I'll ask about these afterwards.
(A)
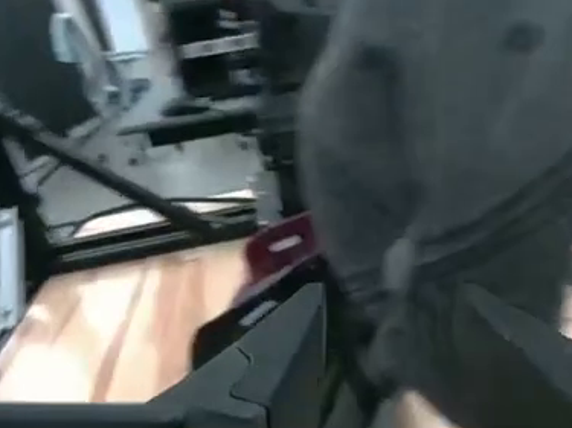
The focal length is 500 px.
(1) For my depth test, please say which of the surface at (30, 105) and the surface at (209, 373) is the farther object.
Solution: The surface at (30, 105).
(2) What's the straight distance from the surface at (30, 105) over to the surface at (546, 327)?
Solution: 427.4 centimeters.
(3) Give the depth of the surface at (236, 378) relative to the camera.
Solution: 6.6 centimeters.
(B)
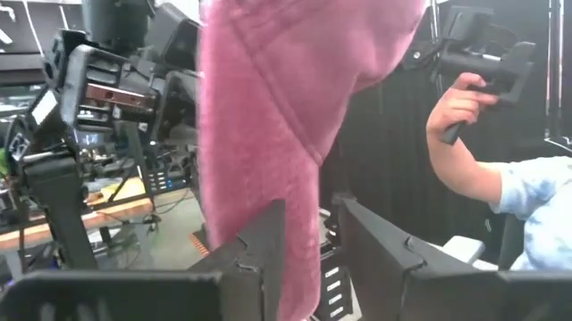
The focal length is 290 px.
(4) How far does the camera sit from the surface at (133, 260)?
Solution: 241.5 centimeters.
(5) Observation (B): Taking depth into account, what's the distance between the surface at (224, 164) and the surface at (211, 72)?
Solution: 3.2 centimeters.
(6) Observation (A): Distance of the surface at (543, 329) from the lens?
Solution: 7.7 centimeters.
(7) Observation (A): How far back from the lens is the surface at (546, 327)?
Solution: 7.7 centimeters.
